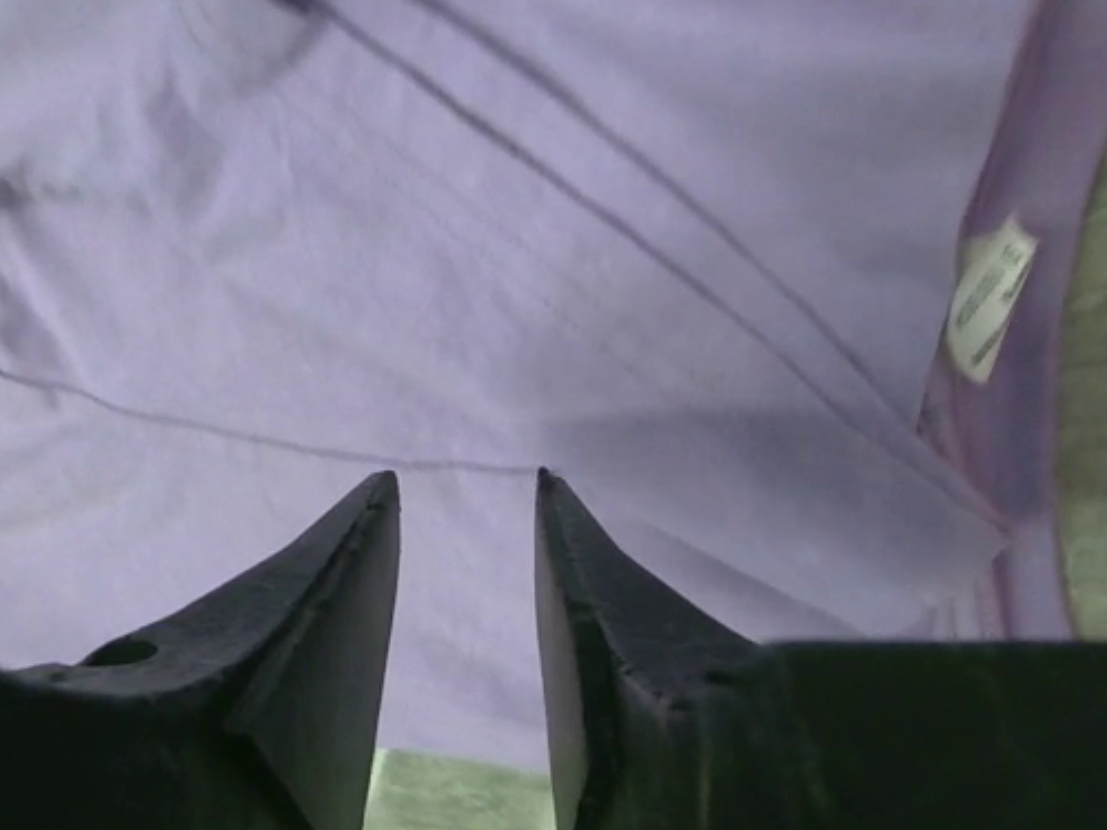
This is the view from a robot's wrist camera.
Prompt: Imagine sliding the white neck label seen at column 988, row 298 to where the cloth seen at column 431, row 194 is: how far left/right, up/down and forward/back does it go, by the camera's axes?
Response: 10.3 centimeters left, 2.5 centimeters up, 3.0 centimeters forward

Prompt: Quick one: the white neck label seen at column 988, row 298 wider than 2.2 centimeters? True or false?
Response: False

